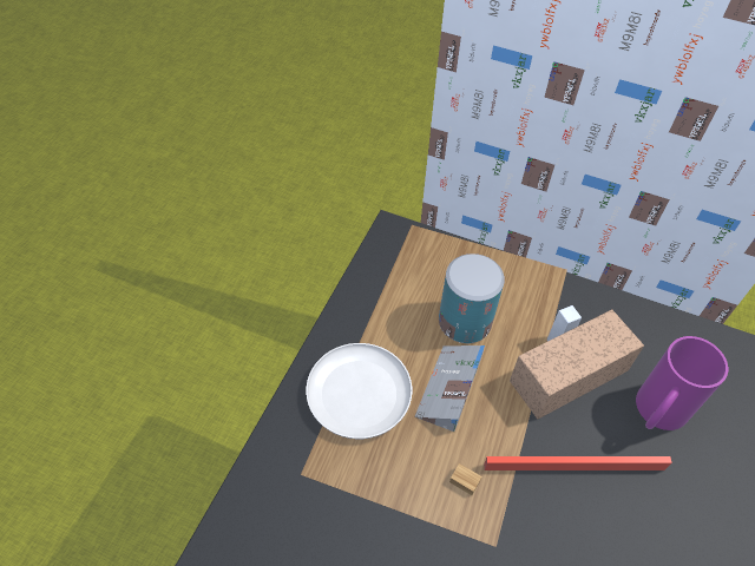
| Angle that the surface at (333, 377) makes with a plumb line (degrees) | 88 |
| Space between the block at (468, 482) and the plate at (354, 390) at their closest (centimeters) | 8.8 |
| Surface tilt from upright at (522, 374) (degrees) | 0 |
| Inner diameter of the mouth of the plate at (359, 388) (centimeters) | 13.1 |
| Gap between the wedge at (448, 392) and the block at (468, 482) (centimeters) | 4.6 |
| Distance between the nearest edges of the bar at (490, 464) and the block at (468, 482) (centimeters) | 1.4 |
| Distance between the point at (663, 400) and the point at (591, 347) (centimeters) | 10.7 |
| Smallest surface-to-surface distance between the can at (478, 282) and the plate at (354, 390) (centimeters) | 7.9 |
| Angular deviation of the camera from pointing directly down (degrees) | 36 |
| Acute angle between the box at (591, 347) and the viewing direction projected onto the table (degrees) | 60 |
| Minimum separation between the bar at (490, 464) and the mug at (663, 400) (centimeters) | 3.2 |
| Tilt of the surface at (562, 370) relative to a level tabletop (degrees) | 0 |
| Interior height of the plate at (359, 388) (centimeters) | 1.3 |
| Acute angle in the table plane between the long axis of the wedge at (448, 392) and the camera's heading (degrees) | 20 |
